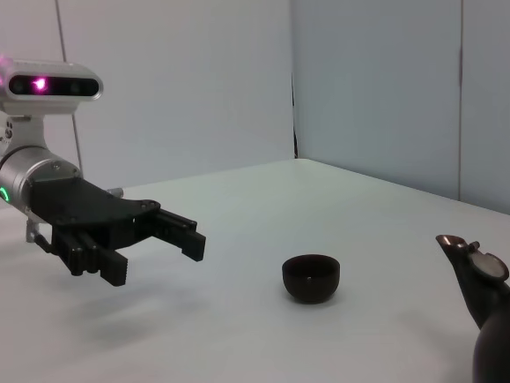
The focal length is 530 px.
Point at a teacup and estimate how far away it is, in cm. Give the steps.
Position in the image: (311, 276)
Opposite edges: (283, 279), (339, 279)
Size in the image = 339 - 283 = 56 px
Real size ~ 4.8 cm
Depth = focal length * real size / size in the image = 530 * 4.8 / 56 = 45.4 cm
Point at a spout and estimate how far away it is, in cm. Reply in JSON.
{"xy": [464, 263], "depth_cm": 32.4}
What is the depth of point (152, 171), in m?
0.915
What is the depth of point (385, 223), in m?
0.652
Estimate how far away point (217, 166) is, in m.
0.974
